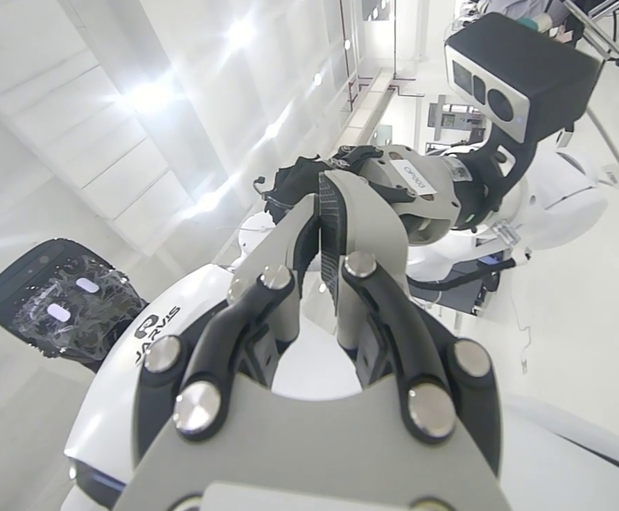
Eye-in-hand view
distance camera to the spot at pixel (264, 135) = 14.5 feet.
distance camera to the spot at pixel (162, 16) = 8.7 feet.
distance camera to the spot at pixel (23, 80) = 7.1 feet.
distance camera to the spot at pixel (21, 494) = 11.6 feet.
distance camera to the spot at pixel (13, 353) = 9.7 feet.
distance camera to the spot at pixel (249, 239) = 1.9 feet.
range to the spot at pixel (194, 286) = 1.5 feet.
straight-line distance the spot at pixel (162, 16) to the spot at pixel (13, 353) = 10.9 feet.
